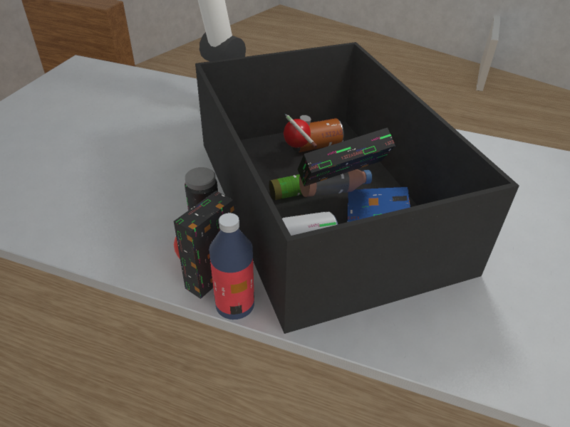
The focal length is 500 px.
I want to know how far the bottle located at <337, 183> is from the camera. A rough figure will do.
1034 mm
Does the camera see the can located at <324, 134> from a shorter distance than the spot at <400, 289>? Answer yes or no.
no
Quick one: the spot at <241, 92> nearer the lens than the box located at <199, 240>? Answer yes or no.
no
